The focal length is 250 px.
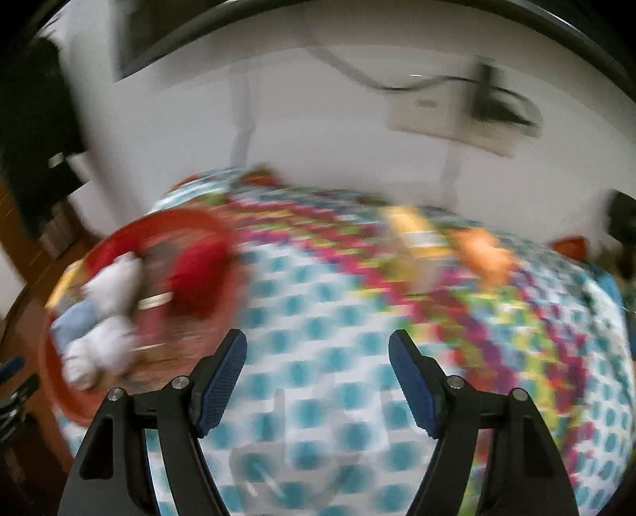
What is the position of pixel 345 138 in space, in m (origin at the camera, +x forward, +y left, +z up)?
(0.311, -0.038, 0.198)

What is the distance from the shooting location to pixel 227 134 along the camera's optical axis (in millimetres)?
321

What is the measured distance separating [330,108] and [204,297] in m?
0.286

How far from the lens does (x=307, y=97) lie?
0.889ft

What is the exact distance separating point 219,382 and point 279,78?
1.168ft

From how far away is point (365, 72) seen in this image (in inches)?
9.20

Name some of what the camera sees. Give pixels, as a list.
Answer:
- tray (214, 226)

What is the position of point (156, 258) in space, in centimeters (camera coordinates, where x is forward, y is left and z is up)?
(28.2, 22.1, 2.6)

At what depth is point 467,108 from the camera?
235mm

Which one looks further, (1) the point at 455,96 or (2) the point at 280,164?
(2) the point at 280,164

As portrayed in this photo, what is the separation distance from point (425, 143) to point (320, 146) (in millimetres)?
155

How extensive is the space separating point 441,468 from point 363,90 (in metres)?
0.364

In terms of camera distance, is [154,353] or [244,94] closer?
[154,353]

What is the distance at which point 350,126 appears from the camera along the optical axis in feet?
0.968

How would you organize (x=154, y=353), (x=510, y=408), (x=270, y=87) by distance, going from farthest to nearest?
1. (x=270, y=87)
2. (x=154, y=353)
3. (x=510, y=408)

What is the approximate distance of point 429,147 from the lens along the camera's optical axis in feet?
0.973

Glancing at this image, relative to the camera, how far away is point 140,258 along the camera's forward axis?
0.932 ft

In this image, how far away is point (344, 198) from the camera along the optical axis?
1.261 ft
